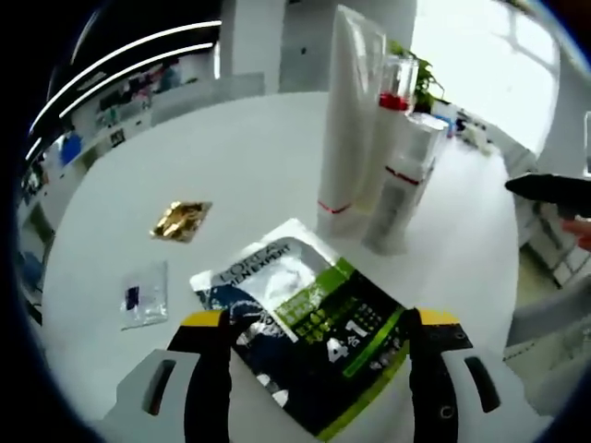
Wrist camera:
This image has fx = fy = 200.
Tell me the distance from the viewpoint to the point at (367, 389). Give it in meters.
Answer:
From where the picture was taken, the point at (367, 389) is about 0.093 metres away.
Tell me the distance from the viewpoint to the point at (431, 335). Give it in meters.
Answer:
From where the picture was taken, the point at (431, 335) is about 0.068 metres away.
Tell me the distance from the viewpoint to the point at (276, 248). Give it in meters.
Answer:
From where the picture was taken, the point at (276, 248) is about 0.172 metres away.
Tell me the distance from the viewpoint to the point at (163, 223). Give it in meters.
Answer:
From where the picture was taken, the point at (163, 223) is about 0.184 metres away.
